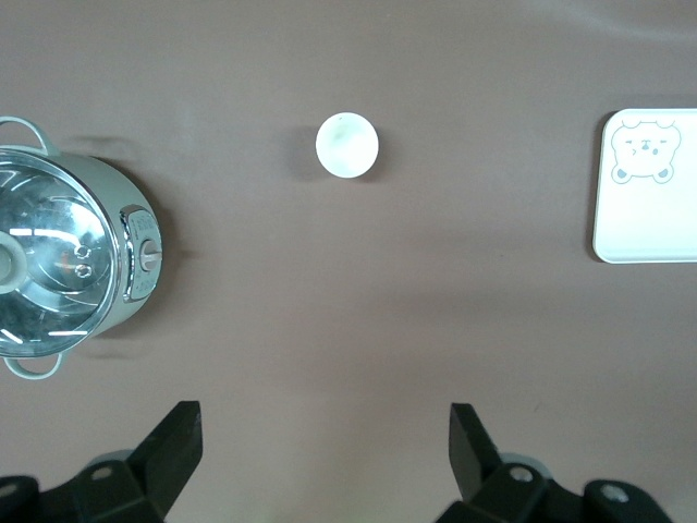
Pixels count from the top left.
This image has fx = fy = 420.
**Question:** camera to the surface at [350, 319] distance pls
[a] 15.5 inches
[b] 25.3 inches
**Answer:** b

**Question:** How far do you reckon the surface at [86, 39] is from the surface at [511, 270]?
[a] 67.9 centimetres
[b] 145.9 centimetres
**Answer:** a

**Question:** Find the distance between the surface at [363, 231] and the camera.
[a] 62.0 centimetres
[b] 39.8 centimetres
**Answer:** a

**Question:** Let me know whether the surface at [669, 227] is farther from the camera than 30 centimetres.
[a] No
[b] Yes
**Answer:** b

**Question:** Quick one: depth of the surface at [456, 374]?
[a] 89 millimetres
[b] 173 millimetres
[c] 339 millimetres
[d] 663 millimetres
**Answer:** d

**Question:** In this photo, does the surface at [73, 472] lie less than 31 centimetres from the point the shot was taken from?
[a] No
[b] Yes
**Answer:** a

